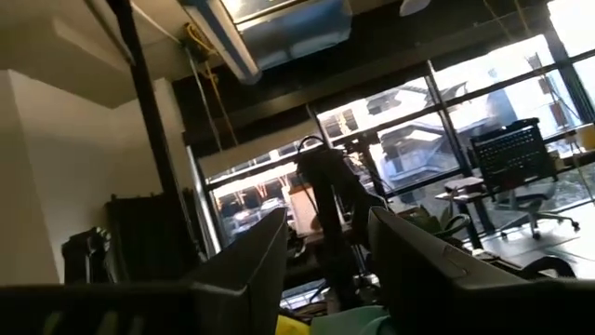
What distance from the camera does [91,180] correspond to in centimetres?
243.0

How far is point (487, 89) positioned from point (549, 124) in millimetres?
755

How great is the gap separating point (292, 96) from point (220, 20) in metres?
1.317

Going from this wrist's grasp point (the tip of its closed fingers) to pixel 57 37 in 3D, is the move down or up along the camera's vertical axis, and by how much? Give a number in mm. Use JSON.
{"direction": "up", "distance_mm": 969}

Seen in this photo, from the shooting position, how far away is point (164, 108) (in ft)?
10.684

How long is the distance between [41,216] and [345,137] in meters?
2.831

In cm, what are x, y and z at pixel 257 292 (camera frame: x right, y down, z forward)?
(-0.9, 2.6, 6.2)

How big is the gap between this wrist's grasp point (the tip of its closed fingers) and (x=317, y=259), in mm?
669

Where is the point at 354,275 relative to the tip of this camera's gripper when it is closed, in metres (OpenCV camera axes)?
(0.121, 0.248, 0.637)

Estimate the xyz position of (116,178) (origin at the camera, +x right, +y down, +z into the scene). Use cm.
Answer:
(-165.3, 8.7, 267.2)

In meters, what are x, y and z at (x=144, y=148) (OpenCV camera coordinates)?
(-1.650, -0.210, 3.148)

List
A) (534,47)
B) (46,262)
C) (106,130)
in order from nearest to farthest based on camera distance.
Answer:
(46,262) < (106,130) < (534,47)

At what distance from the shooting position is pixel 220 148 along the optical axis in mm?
3547

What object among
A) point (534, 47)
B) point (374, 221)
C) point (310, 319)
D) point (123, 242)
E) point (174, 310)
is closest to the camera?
point (174, 310)

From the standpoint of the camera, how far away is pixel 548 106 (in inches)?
128.05

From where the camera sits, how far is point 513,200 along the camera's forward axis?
3128 millimetres

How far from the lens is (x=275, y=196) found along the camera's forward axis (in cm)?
348.0

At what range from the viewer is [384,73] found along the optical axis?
10.896 ft

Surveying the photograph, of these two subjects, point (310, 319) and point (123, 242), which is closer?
point (310, 319)

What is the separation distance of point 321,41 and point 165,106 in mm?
1804

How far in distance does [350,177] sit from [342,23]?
272.5cm

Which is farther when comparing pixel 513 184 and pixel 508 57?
pixel 508 57

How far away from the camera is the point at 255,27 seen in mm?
2730

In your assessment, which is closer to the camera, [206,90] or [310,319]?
[310,319]

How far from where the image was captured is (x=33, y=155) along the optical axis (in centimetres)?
207.5

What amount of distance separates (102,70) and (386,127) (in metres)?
2.888

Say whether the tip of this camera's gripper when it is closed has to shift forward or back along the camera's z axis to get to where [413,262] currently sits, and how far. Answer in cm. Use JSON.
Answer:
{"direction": "back", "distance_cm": 3.7}
